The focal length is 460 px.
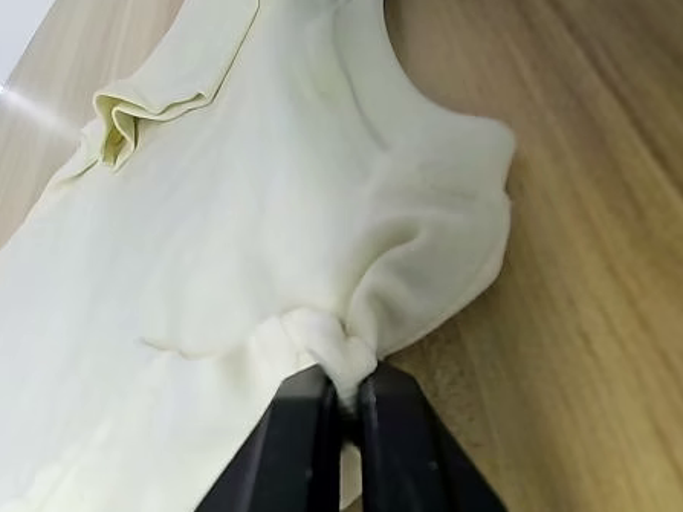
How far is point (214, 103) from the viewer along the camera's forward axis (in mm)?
257

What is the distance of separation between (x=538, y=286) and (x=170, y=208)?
7.12 inches

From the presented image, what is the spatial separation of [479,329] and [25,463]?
0.22 m

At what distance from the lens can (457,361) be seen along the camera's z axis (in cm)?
10.8

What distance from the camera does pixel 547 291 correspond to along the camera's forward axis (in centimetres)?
10.5

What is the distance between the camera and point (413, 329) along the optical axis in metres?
0.10

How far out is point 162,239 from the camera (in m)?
0.22

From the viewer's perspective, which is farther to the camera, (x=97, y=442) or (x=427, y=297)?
(x=97, y=442)

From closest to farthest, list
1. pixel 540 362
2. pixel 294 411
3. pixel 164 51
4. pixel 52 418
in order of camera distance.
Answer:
1. pixel 294 411
2. pixel 540 362
3. pixel 52 418
4. pixel 164 51

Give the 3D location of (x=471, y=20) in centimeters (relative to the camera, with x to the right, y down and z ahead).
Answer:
(4.2, -7.5, 16.1)

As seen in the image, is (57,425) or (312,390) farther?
(57,425)

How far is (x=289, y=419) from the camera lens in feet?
0.23

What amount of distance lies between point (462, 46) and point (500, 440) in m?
0.12

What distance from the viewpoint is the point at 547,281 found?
106 millimetres

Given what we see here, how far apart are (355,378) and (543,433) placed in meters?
0.04

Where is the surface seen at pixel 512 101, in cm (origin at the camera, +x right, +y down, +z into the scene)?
(4.7, -4.2, 13.4)

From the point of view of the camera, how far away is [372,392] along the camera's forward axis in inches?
3.01

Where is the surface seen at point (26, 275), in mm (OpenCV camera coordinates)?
(-221, 14, 324)

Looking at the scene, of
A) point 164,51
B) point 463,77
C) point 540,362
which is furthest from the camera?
point 164,51

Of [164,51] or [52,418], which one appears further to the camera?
[164,51]

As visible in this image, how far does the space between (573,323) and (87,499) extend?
0.18 metres

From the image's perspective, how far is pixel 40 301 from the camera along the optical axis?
286 millimetres

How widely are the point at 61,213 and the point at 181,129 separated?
0.471 feet
